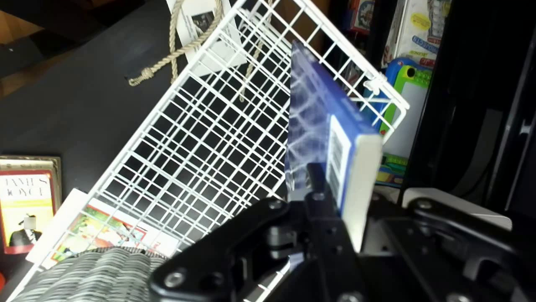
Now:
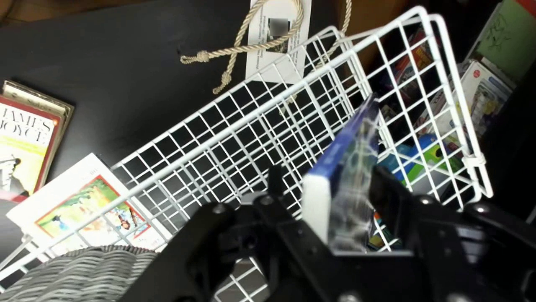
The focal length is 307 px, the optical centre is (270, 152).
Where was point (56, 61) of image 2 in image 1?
[30, 125]
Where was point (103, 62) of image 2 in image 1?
[67, 111]
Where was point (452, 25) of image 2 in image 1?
out of view
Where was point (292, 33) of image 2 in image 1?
[218, 20]
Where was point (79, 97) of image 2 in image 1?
[61, 148]
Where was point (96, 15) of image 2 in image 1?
[45, 74]
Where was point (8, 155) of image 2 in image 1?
[24, 215]
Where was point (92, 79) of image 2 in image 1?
[64, 129]
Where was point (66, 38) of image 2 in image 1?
[30, 103]
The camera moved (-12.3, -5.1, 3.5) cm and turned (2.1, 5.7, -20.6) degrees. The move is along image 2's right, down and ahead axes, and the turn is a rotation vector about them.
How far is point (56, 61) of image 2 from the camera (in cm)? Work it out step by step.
Match in image 1: (30, 125)
Lens distortion: small
With the camera's turn undone = (30, 125) rotated by (-2.1, -5.7, 20.6) degrees = (5, 40)
Shift in x = 5 - 56 = -51 px
Pixels from centre = 5 - 270 = -265 px
Depth = (focal length * move right - pixels from centre * move ahead) / shift = (307 * (-12.3) - (-265) * 3.5) / (-51) = (-3776.1 - (-927.5)) / (-51) = -2848.6 / (-51) = 55.9 cm
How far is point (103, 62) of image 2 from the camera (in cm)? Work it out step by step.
Match in image 1: (67, 111)
Lens distortion: small
With the camera's turn undone = (67, 111) rotated by (-2.1, -5.7, 20.6) degrees = (51, 41)
Shift in x = 51 - 103 = -52 px
Pixels from centre = 51 - 270 = -219 px
Depth = (focal length * move right - pixels from centre * move ahead) / shift = (307 * (-12.3) - (-219) * 3.5) / (-52) = (-3776.1 - (-766.5)) / (-52) = -3009.6 / (-52) = 57.9 cm
